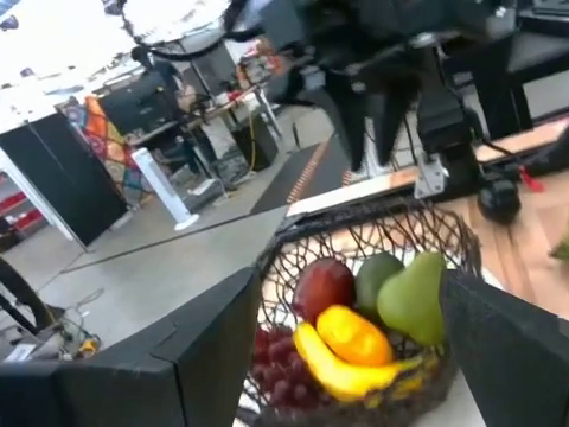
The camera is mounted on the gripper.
1. Which word, right or left, makes 'the green pear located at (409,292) is not to the ___ of the gripper' true from the camera's view?
left
2. Splitting the photo into two halves along a vertical line through the gripper, is the green pear missing from the left or right part?
left
3. After a quarter turn clockwise of the image, which of the red apple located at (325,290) or the banana lies closer to the left edge?
the banana
4. In a y-up frame laid over the photo, is the y component of the offset vector from the banana toward the red apple negative or positive?
positive
